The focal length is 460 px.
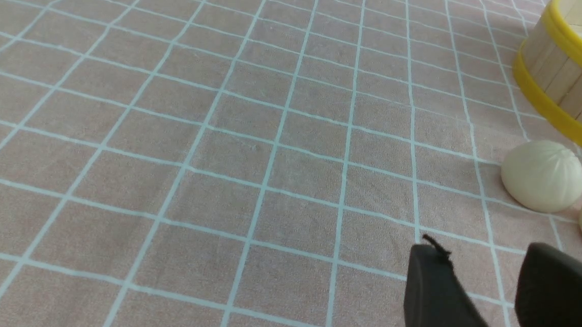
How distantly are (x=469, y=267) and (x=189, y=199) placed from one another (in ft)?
0.556

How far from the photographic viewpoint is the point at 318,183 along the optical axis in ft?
0.965

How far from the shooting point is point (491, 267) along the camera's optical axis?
0.276 meters

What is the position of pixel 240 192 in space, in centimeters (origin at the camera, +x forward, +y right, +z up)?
(27.5, -3.0, -1.7)

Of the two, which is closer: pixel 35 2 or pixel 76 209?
pixel 76 209

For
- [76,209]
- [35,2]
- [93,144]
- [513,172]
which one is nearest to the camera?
[76,209]

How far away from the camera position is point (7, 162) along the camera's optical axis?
254 millimetres

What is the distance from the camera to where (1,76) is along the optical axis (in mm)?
300

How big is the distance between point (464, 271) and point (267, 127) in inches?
6.20

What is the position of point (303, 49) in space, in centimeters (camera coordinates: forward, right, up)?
(40.5, 1.1, 10.1)

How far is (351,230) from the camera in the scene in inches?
10.73

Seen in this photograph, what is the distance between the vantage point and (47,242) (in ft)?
0.740

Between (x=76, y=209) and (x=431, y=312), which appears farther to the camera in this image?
(x=76, y=209)

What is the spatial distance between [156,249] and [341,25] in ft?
1.004

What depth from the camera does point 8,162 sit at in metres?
0.254

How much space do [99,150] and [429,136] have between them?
0.773 feet

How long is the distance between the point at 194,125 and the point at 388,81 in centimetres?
18.2

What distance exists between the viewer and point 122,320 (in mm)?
206

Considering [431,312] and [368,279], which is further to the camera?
[368,279]

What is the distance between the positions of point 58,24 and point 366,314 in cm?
30.3

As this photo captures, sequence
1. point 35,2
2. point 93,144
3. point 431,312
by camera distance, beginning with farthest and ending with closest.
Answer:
point 35,2 > point 93,144 > point 431,312

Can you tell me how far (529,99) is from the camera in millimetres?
424

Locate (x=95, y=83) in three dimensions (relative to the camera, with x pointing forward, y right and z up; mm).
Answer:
(315, -131, 54)
